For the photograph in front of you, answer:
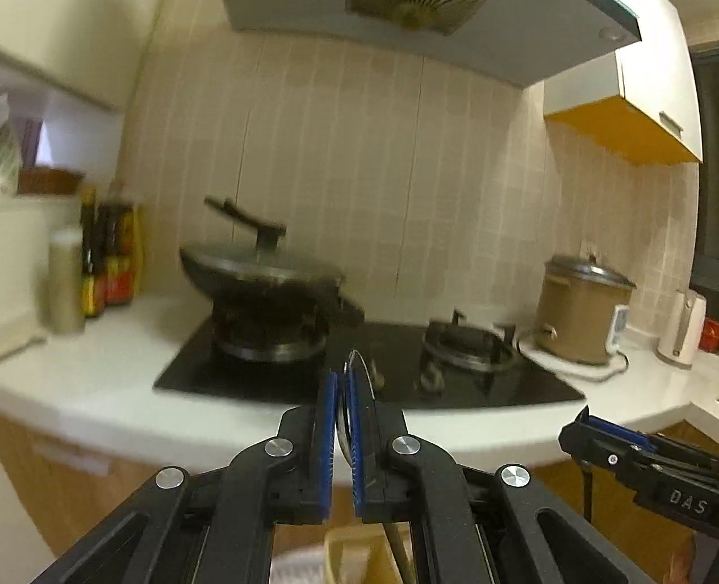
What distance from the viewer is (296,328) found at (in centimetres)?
64.2

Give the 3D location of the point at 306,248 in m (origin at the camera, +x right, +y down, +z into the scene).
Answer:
(-0.136, -0.112, 0.893)

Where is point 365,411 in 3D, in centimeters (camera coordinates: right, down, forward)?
(0.2, 3.5, 9.7)

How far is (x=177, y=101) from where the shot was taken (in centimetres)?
74.3

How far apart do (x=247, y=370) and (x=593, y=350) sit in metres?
0.776

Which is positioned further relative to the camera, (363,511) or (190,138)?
(190,138)

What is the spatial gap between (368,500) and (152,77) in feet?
3.529

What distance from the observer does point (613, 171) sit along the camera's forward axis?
3.277ft

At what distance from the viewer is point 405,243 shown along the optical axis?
93.4cm

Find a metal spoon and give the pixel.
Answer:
[357,371]

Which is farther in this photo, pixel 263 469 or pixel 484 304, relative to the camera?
pixel 484 304

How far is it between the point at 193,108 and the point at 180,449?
2.717 feet

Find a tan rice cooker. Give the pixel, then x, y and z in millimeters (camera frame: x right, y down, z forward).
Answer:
(580,309), at (535, 41, 721)

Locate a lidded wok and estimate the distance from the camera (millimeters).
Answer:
[259,269], 483 millimeters

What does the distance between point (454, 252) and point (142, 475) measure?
900mm

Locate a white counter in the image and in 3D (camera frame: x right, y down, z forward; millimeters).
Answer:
(117,377), at (-341, 121, 398)

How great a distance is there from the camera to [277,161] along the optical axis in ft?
2.731

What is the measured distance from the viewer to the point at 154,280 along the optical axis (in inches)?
32.78

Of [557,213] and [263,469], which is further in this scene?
[557,213]

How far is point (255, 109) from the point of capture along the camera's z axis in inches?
31.09

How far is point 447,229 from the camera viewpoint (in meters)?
0.945
